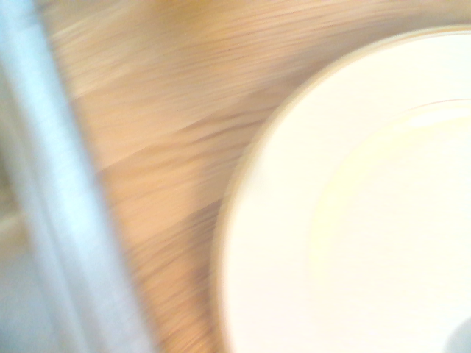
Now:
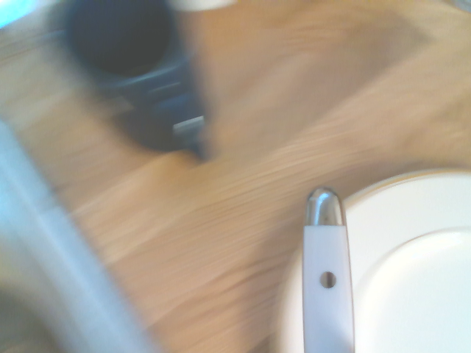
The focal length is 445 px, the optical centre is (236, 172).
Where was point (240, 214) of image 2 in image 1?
[238, 57]
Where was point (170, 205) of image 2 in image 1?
[161, 37]
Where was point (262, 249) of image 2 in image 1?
[256, 98]
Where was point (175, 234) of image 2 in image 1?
[162, 69]
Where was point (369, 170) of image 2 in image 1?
[399, 23]
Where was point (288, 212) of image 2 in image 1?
[294, 61]
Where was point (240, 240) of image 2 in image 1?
[233, 86]
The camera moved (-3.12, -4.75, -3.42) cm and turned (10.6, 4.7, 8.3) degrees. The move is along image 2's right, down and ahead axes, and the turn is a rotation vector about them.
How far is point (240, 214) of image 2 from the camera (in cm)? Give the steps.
In image 1: (238, 57)
Lens distortion: small
Without the rotation = (238, 57) rotated by (-10.6, -4.7, -8.3) degrees = (192, 145)
Parallax in y = 145 - 214 = -69 px
Pixels from centre = 145 - 172 = -27 px
Depth = (focal length * move down - pixels from centre * move ahead) / parallax = (445 * (-4.75) - (-27) * (-3.42)) / (-69) = (-2113.75 - 92.34) / (-69) = -2206.09 / (-69) = 32.0 cm
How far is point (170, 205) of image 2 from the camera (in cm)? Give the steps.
In image 1: (161, 37)
Lens distortion: small
Without the rotation = (161, 37) rotated by (-10.6, -4.7, -8.3) degrees = (114, 136)
Parallax in y = 136 - 205 = -69 px
Pixels from centre = 136 - 172 = -36 px
Depth = (focal length * move down - pixels from centre * move ahead) / parallax = (445 * (-4.75) - (-36) * (-3.42)) / (-69) = (-2113.75 - 123.12) / (-69) = -2236.87 / (-69) = 32.4 cm
